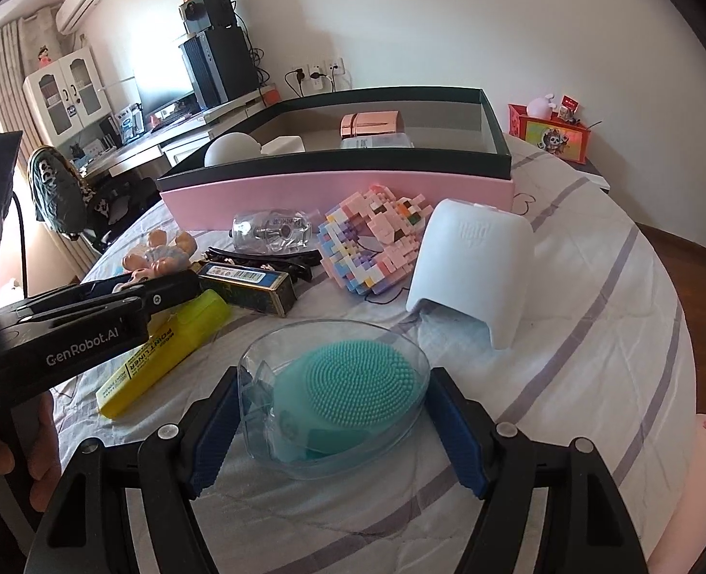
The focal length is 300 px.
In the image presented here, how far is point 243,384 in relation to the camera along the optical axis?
98mm

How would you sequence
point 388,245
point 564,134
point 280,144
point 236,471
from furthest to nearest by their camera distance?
1. point 564,134
2. point 280,144
3. point 388,245
4. point 236,471

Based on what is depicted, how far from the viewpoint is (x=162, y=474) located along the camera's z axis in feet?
0.160

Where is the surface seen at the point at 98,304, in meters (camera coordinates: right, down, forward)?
(-0.111, 0.007, 0.095)

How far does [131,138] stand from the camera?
1495mm

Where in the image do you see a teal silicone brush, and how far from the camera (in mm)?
[350,390], 93 mm

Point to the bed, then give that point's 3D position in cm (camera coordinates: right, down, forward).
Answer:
(582, 332), at (11.2, 2.1, 11.2)

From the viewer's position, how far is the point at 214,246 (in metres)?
0.217

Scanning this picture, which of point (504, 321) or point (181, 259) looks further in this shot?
point (181, 259)

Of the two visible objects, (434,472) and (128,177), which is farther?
(128,177)

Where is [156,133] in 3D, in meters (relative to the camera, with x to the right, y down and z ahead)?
(-0.987, -0.800, 1.124)

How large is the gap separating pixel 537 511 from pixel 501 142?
0.607ft

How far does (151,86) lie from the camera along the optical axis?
1.103m

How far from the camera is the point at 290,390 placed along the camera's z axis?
94 millimetres

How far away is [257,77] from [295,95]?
0.711ft

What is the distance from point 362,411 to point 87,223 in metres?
1.821

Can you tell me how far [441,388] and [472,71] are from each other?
136.3cm

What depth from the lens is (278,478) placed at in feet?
0.310

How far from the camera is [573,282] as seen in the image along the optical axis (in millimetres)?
134
